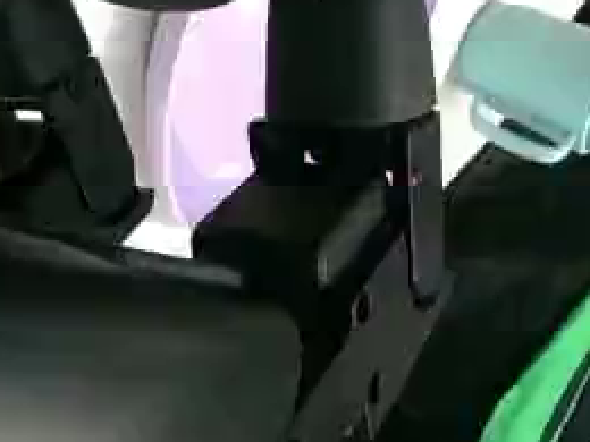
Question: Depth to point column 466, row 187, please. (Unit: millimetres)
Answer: 1015

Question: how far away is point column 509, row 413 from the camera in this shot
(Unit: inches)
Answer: 35.9

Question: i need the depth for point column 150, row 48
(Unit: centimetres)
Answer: 28.0

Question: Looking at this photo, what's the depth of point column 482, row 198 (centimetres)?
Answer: 99.8

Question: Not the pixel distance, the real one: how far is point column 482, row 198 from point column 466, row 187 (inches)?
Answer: 1.0

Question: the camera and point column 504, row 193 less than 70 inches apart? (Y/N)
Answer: Y.

